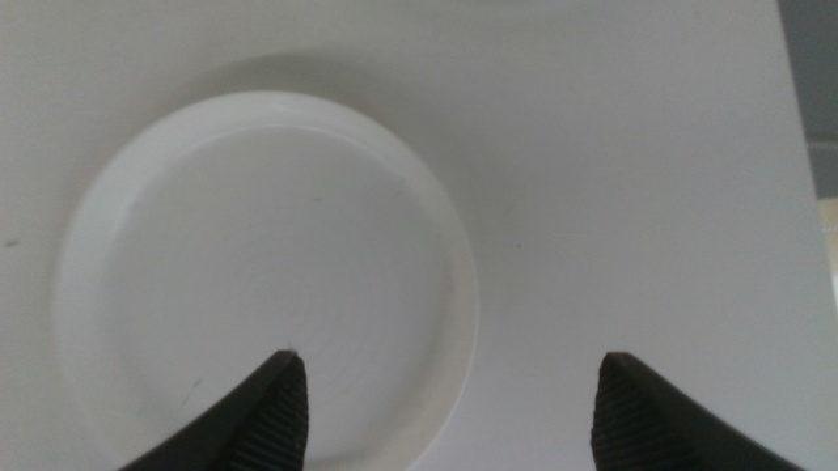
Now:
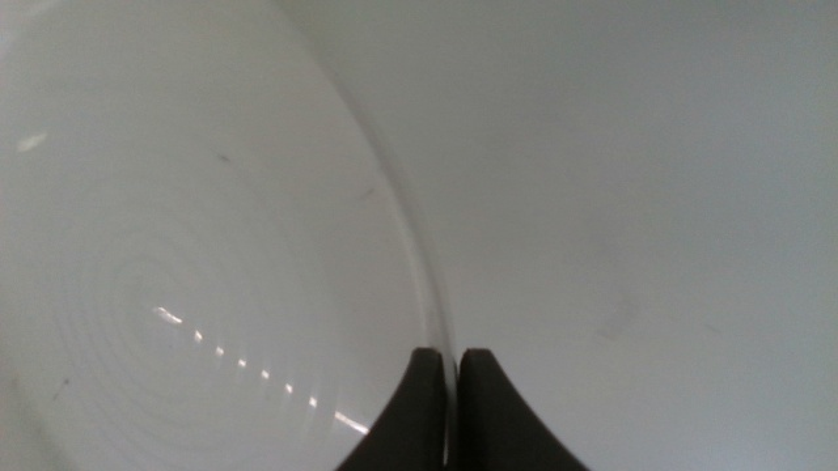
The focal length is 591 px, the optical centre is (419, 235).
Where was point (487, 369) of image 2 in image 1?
on the gripper
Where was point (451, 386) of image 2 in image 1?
on the gripper
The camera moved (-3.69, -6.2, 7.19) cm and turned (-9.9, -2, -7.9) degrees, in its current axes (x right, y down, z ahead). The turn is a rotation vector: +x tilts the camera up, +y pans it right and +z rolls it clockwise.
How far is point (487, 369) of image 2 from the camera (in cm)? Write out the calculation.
Match in image 1: it moves with the camera, so can't triangulate
Estimated depth ≈ 10.5 cm
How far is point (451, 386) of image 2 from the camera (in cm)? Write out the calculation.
Match in image 1: it moves with the camera, so can't triangulate
Estimated depth ≈ 13.0 cm
